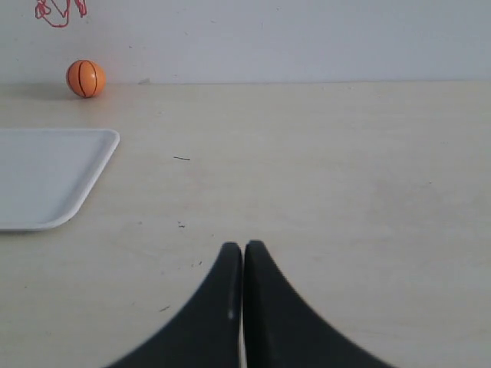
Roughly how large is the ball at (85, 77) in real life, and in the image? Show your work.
True span ≈ 5.9 cm
Edges: (85, 60), (85, 97)
Apparent span = 97 - 60 = 37 px
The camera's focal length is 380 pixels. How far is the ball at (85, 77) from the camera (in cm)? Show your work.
Depth = focal length × true span / apparent span = 380 × 5.9 / 37 = 60.6 cm
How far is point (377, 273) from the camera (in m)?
0.32
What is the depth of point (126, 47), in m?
0.64
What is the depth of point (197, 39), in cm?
62.9
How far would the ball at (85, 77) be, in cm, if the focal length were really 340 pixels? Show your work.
Depth = focal length × true span / apparent span = 340 × 5.9 / 37 = 54.2 cm
